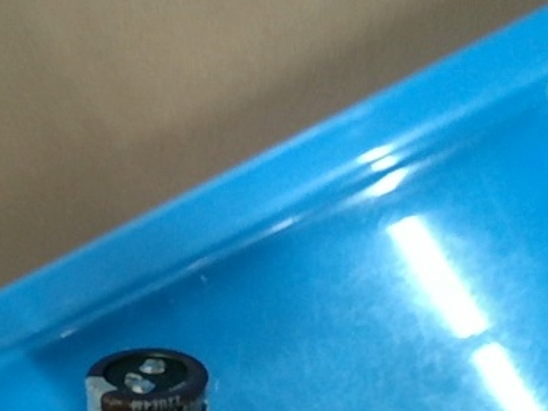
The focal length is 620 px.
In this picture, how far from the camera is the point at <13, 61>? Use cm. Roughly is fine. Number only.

16

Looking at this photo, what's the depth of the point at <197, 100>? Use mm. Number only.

168

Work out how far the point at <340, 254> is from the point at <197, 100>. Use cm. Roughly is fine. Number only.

6

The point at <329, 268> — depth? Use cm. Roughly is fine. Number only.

18

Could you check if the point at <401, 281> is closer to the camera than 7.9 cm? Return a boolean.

false

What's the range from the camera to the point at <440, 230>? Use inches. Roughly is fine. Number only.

7

